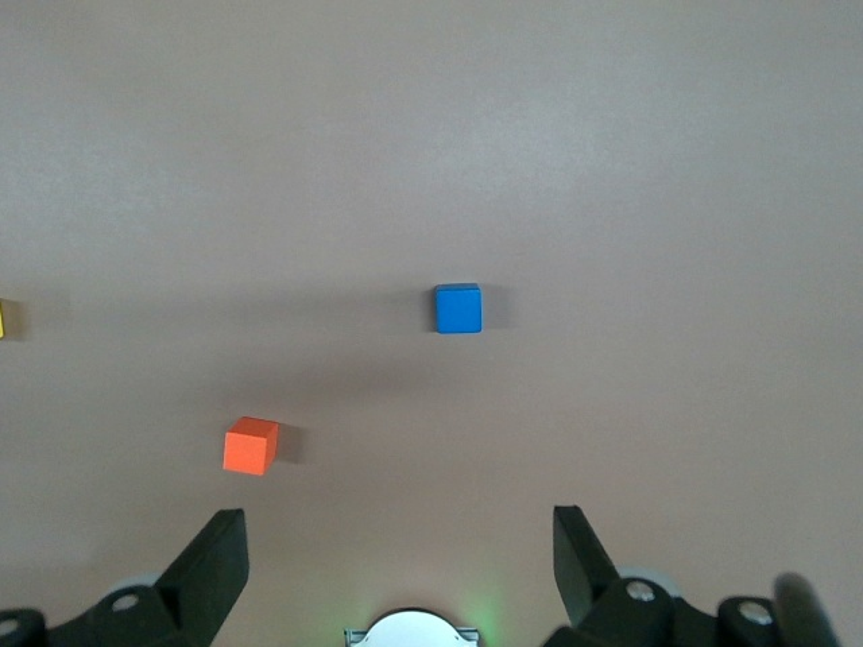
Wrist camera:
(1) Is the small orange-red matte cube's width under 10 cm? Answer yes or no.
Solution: Yes
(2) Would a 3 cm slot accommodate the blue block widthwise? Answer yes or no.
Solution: No
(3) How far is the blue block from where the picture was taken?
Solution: 58 cm
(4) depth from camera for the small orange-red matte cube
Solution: 62 cm
